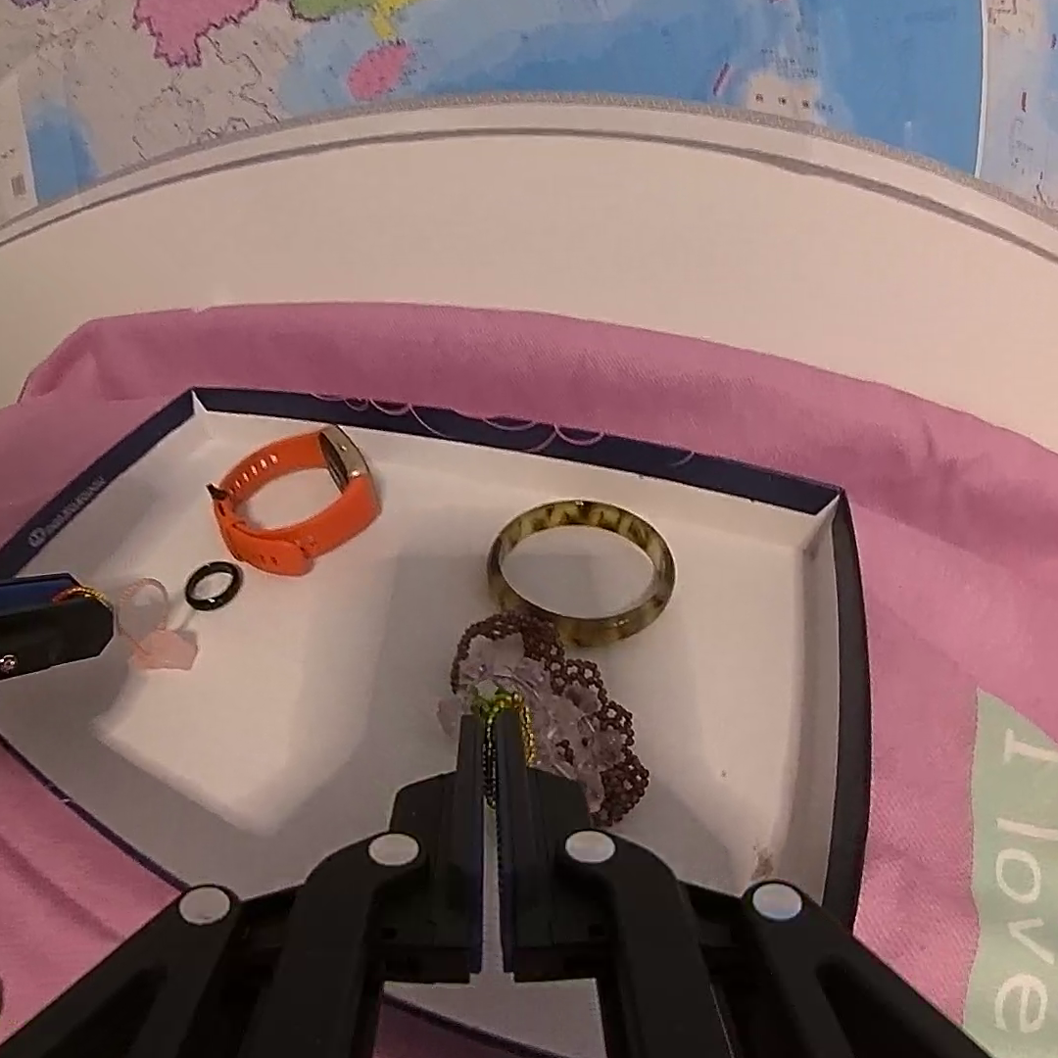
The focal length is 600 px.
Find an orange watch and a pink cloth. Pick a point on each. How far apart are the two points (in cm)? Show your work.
Orange watch: pixel (285, 550), depth ≈ 20.1 cm
Pink cloth: pixel (982, 528), depth ≈ 21.8 cm
Gap across the image ≈ 31.3 cm
Depth gap = 21.8 − 20.1 = 1.7 cm
Total distance = √(gap across the image² + depth gap²) = √(31.3² + 1.7²) = 31.3 cm
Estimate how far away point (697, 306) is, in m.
0.249
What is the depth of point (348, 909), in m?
0.064
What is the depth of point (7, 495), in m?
0.280
